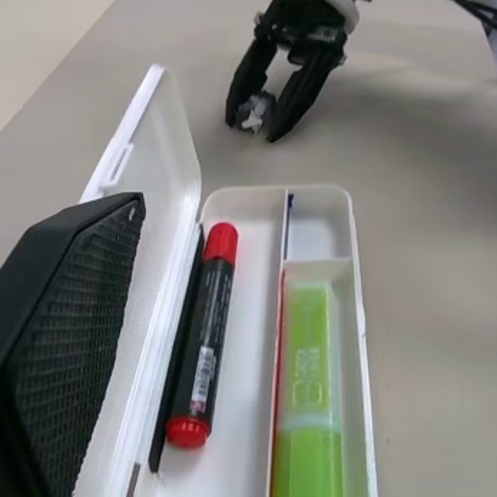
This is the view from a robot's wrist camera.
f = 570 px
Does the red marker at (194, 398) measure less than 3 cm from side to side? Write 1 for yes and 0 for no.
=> 1
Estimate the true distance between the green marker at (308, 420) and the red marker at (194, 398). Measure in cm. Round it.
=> 5 cm
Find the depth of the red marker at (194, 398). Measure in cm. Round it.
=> 24 cm
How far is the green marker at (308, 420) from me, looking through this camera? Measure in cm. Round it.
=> 22 cm
